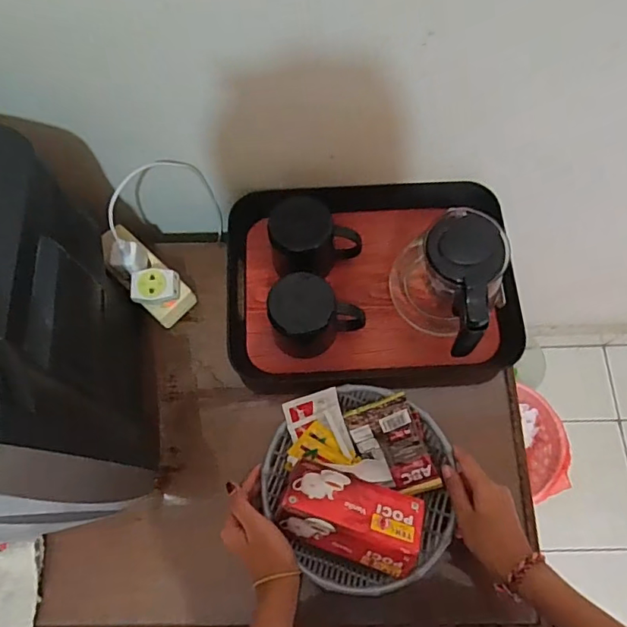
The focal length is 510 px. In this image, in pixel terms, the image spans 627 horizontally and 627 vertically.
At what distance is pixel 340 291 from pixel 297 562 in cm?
31.7

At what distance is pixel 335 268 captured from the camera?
0.655 metres

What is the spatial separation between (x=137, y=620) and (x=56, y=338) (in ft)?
1.174

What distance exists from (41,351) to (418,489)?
402 mm

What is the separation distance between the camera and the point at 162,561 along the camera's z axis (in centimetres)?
59.6

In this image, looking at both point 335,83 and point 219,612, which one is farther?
point 219,612

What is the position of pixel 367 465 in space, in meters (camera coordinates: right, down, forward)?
(0.061, 0.172, 0.575)

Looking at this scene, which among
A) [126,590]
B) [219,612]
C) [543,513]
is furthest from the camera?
[543,513]

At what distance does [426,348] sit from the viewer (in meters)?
0.647

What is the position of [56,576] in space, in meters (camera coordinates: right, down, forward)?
(-0.287, 0.294, 0.570)

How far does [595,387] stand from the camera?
1.339 metres

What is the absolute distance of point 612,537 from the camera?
1.244m

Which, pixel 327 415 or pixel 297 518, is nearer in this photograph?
pixel 297 518

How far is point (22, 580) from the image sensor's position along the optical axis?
21.74 inches

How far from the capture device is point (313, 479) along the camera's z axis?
539mm

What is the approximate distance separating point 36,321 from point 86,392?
0.262 ft

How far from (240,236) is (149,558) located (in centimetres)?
40.5

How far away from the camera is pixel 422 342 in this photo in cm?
64.9

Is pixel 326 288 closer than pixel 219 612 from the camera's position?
Yes

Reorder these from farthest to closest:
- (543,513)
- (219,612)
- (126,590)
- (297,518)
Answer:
(543,513) > (219,612) > (126,590) > (297,518)

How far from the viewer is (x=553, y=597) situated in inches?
17.40

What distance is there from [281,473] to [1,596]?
1.078 ft

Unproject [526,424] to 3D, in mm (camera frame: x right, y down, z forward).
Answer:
(468, 244, 1120)
